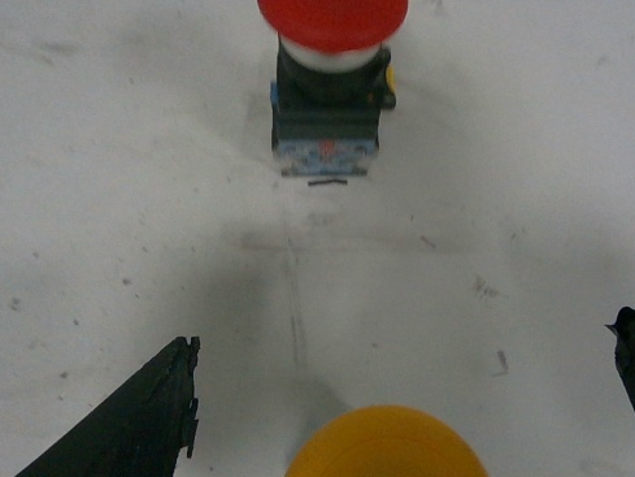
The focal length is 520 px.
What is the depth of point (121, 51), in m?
0.21
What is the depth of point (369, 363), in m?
0.17
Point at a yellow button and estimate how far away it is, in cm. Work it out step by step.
Pixel: (388, 468)
Edges: (288, 467), (483, 467)
Apparent span = 483 - 288 = 195 px
Real span: about 3.4 cm
Distance from the camera = focal length * real span / apparent span = 520 * 3.4 / 195 = 9.1 cm
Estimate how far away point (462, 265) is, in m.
0.19
